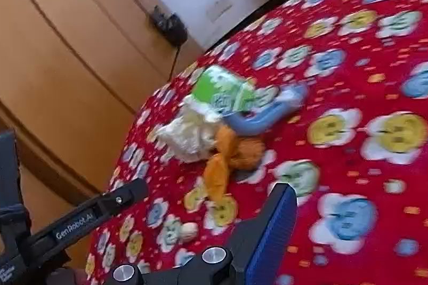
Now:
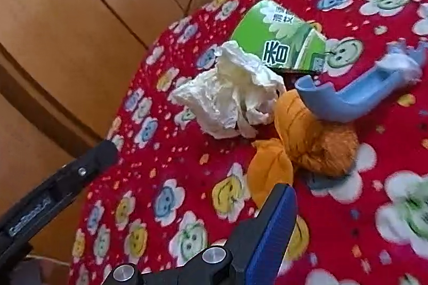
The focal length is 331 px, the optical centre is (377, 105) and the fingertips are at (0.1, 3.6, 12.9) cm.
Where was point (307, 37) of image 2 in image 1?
[240, 88]
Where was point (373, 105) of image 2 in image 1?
[270, 123]
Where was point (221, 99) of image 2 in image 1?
[186, 135]
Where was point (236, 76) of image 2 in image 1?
[195, 118]
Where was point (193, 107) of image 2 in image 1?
[170, 143]
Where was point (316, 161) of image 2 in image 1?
[236, 161]
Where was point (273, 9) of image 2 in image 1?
[218, 72]
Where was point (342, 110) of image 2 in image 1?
[250, 128]
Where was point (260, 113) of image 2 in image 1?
[212, 140]
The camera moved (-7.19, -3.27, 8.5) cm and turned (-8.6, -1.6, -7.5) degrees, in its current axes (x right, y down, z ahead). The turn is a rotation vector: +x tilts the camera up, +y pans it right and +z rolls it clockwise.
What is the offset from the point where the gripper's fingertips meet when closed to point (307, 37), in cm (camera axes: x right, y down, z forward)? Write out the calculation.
Match in image 1: (240, 88)
Lens distortion: too large to triangulate
Depth ≈ 21.5 cm
Right of the camera ≈ -4.7 cm
Down from the camera ≈ -4.6 cm
Offset = (right, down, depth) - fingertips = (-4.7, -4.6, 21.5) - (0.1, 3.6, 12.9) = (-4.8, -8.2, 8.6) cm
Is that point where the fingertips would close? no
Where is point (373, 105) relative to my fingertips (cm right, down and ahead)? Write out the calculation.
Match in image 1: (270, 123)
Lens distortion: small
Corrected for the turn = (270, 123) rotated by (8.6, 1.6, 7.5) degrees = (281, 60)
Disparity in x = 281 - 373 = -92 px
Pixels from centre = 281 - 377 = -96 px
Depth = (focal length * move right - pixels from centre * move ahead) / disparity = (331 * (-7.19) - (-96) * 8.5) / (-92) = (-2379.89 - (-816)) / (-92) = -1563.89 / (-92) = 17.0 cm
Right of the camera = (x - centre x) * depth / focal length = (373 - 377) * 17.0 / 331 = -0.2 cm
Down from the camera = (y - centre y) * depth / focal length = (105 - 105) * 17.0 / 331 = 0.0 cm
Offset = (right, down, depth) - fingertips = (-0.2, 0.0, 17.0) - (0.1, 3.6, 12.9) = (-0.3, -3.6, 4.1) cm
Is that point where the fingertips would close? no
